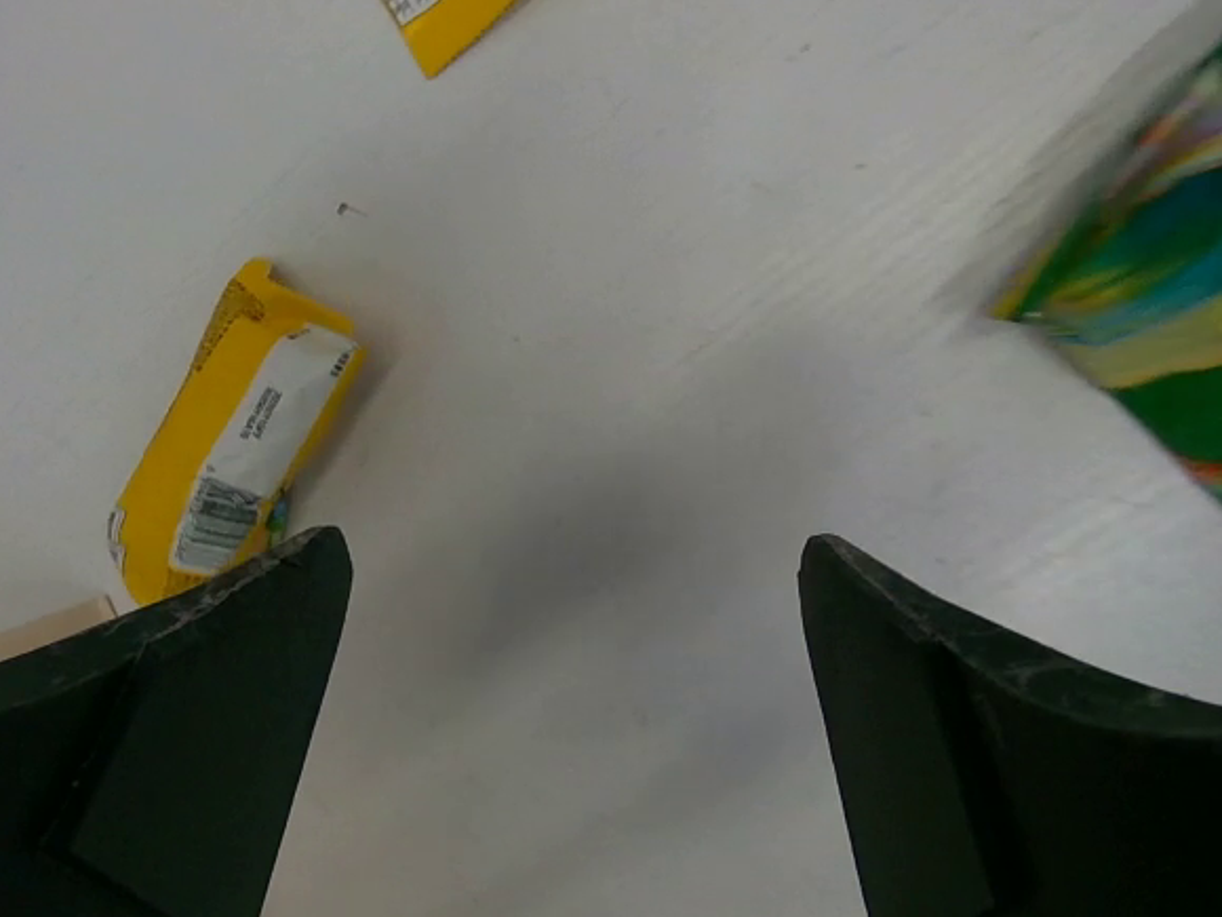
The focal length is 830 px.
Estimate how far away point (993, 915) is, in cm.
7.7
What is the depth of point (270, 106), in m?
0.26
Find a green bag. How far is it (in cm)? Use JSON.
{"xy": [1185, 346], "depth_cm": 18.5}
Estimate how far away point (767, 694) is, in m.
0.24
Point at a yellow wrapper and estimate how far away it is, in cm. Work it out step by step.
Pixel: (237, 464)
Edge pixels: (165, 414), (294, 480)
Size in the image = sqrt((294 - 165)**2 + (480 - 414)**2) = 145 px
Real size ~ 4.0 cm
Distance = focal length * real size / size in the image = 830 * 4.0 / 145 = 22.9 cm
